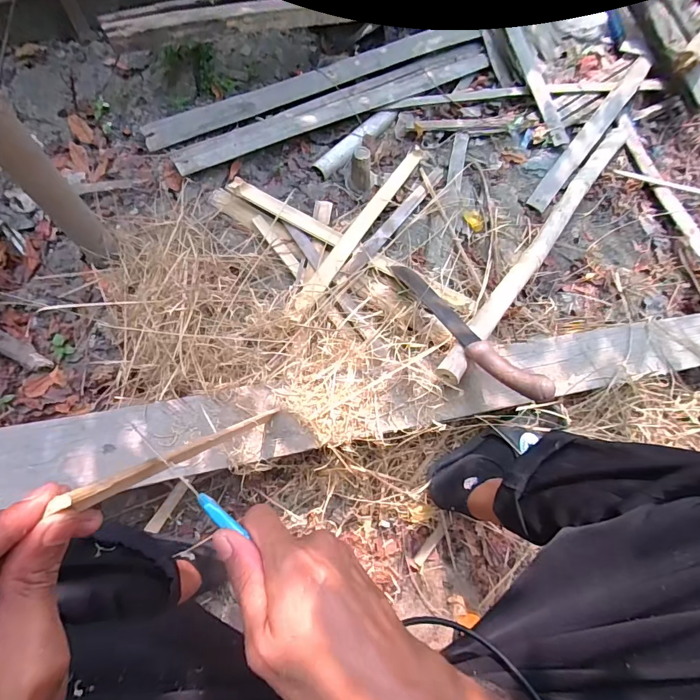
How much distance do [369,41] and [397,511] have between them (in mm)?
1265

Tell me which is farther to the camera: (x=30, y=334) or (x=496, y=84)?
(x=496, y=84)

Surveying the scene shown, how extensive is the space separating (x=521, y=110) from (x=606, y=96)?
0.244 meters

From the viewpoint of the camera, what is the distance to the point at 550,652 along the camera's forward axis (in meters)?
0.331

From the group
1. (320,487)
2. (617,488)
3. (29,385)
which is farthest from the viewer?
(29,385)

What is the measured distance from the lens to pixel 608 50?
1185 millimetres

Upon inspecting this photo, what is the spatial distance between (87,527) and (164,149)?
0.975 m

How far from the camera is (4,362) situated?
0.768 m

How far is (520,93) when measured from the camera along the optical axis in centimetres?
104.7

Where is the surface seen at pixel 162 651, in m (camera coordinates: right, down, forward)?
(-0.139, 0.223, 0.301)

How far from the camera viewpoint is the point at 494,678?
13.21 inches

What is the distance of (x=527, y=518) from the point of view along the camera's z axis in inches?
19.56

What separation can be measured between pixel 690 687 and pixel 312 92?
1175mm

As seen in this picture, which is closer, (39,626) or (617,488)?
(39,626)

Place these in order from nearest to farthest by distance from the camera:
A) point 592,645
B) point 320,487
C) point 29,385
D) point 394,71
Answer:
point 592,645 → point 320,487 → point 29,385 → point 394,71

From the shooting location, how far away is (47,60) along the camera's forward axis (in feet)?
3.171

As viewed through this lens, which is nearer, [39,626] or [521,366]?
[39,626]

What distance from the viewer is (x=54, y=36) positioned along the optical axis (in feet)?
3.336

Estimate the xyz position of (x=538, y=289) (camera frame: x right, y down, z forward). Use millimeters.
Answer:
(413, -133, 889)

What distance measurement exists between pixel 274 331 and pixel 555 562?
0.526 meters

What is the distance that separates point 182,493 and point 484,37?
52.98 inches

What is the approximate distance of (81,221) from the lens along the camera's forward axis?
0.730 meters

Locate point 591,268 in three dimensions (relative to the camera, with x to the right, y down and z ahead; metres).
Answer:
(0.537, -0.182, 0.904)
